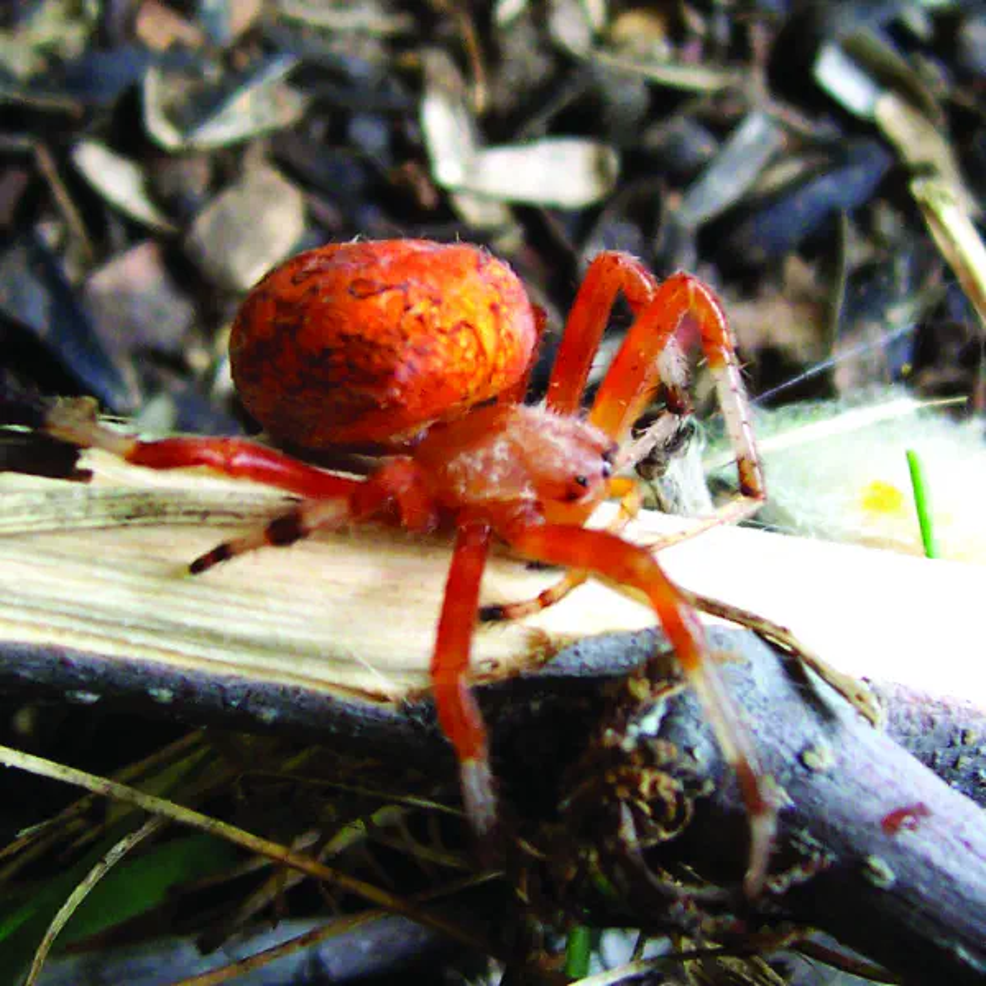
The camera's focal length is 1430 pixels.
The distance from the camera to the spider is 6.0 cm.
